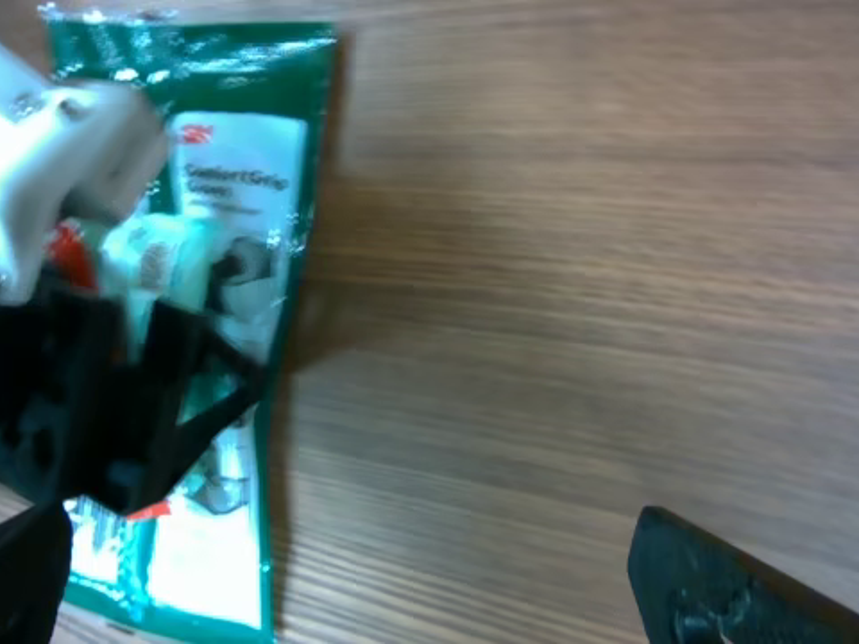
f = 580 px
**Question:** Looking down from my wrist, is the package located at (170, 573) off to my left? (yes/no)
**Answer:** yes

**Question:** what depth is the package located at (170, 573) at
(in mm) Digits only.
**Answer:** 306

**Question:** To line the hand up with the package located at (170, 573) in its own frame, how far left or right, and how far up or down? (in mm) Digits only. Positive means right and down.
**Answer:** -96, 178

